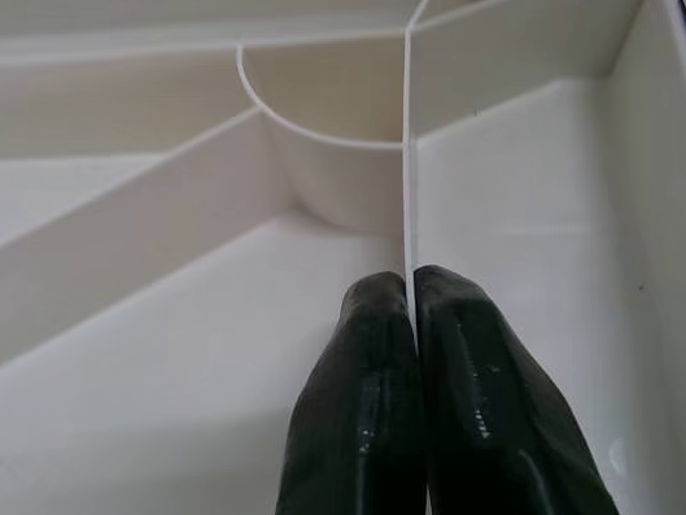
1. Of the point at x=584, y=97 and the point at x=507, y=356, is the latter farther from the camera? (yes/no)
no
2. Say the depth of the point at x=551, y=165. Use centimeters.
The point at x=551, y=165 has a depth from the camera of 13.2cm.
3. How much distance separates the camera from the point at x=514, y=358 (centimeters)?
The z-distance from the camera to the point at x=514, y=358 is 6.5cm.
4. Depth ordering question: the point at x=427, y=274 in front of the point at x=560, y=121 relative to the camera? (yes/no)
yes
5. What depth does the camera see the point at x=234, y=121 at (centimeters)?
The depth of the point at x=234, y=121 is 14.0cm.
